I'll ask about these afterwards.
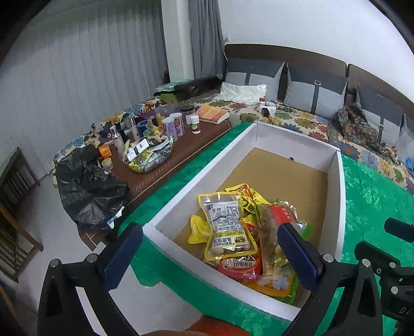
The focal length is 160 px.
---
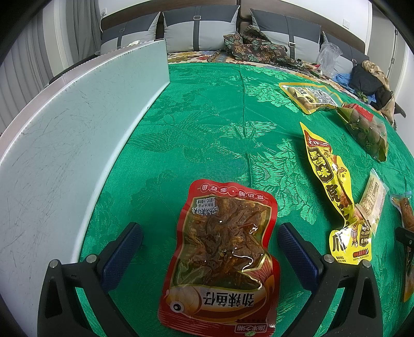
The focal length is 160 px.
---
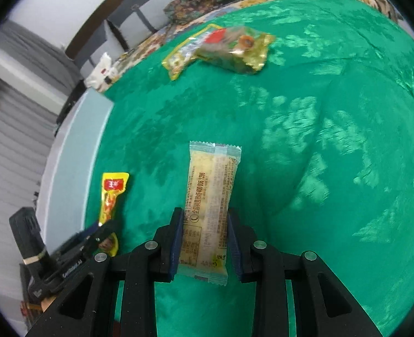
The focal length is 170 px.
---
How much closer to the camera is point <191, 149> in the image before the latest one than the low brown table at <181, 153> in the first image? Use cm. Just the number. 54.2
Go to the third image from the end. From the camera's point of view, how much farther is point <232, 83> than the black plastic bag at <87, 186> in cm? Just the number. 89.0
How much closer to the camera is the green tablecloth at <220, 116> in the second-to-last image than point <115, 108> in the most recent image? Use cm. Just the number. 23.3
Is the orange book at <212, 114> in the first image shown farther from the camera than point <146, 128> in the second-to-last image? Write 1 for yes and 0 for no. 1
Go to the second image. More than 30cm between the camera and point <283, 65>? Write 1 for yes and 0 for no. 1
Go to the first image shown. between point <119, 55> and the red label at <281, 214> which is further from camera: point <119, 55>
